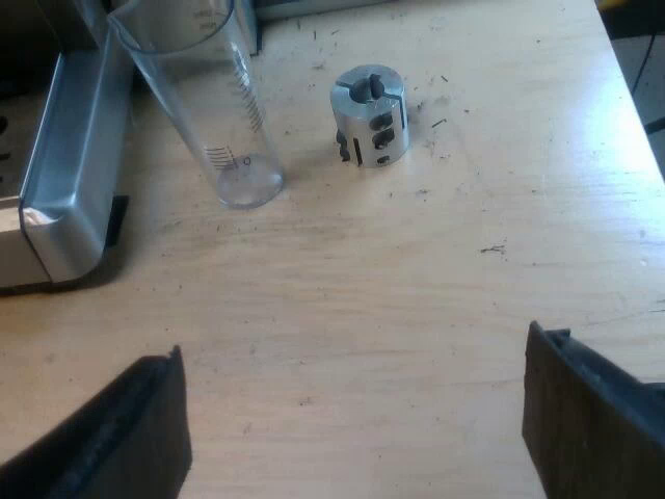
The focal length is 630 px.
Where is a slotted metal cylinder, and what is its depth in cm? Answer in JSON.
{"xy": [370, 115], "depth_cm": 33.0}
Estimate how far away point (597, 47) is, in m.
0.387
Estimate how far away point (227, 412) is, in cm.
29.6
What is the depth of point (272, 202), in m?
0.362
